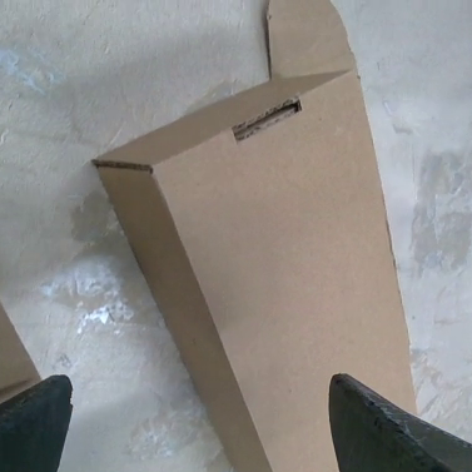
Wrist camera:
Is the box at (249, 203) less than 8.9 cm from the gripper's fingertips? Yes.
